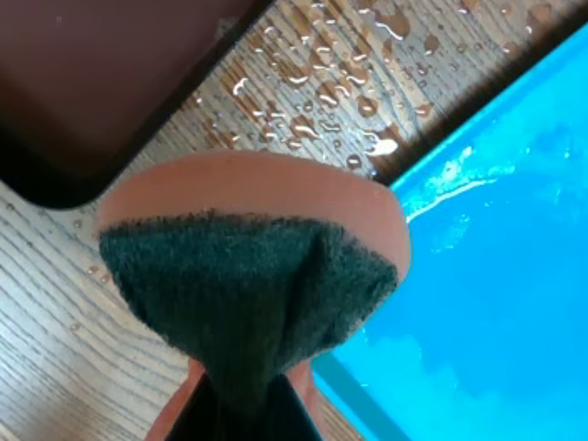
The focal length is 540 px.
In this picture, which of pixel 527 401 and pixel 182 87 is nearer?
pixel 182 87

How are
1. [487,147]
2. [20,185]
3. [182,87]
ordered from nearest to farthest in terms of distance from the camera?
[20,185] → [182,87] → [487,147]

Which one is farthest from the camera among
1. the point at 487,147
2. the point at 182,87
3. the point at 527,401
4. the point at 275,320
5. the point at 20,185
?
the point at 527,401

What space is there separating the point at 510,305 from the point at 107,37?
24.6 cm

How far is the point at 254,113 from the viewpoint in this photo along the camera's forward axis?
0.259 metres

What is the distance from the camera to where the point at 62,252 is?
0.860 feet

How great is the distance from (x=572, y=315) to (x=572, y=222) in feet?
0.174

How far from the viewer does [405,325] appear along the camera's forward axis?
0.296 metres

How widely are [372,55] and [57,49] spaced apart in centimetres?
14.6

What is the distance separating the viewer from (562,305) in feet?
1.002

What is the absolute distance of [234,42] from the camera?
24.1 centimetres

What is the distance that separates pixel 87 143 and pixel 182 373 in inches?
5.18

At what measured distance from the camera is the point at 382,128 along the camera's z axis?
0.270 meters

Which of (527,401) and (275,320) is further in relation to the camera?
(527,401)

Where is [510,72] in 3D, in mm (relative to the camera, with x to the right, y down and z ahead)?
(104, -72, 272)

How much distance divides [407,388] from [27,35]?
26.4 cm

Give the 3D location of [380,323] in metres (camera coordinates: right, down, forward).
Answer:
(0.045, 0.055, 0.294)

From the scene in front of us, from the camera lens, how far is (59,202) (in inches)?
9.06

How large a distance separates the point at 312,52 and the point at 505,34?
0.307 ft

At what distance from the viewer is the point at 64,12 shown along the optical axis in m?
0.230

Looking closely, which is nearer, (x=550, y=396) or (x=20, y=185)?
(x=20, y=185)

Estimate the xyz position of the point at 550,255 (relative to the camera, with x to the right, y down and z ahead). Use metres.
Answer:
(0.133, 0.018, 0.297)

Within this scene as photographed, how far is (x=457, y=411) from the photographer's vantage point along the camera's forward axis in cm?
31.5
